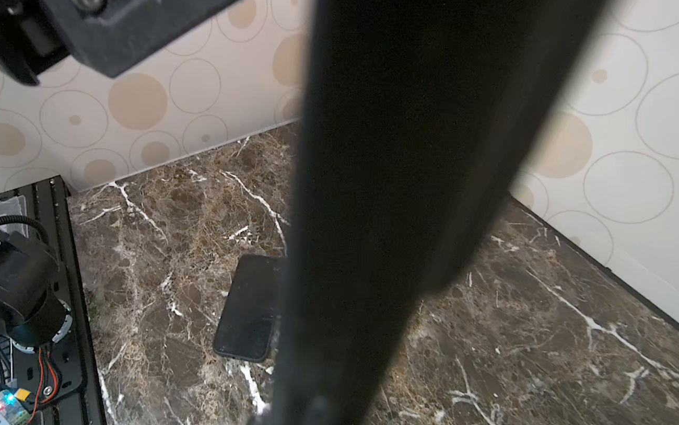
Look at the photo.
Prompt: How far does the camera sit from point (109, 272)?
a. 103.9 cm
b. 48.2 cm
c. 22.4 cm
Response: b. 48.2 cm

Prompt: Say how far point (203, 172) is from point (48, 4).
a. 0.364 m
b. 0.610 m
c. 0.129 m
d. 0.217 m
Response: b. 0.610 m

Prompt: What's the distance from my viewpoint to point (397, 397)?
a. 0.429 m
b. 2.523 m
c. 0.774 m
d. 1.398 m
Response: a. 0.429 m

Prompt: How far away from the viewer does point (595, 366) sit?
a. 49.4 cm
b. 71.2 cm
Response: a. 49.4 cm

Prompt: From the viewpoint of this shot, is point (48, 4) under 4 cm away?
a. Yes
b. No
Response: b. No

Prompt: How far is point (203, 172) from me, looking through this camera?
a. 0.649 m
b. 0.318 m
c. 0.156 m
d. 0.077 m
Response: a. 0.649 m

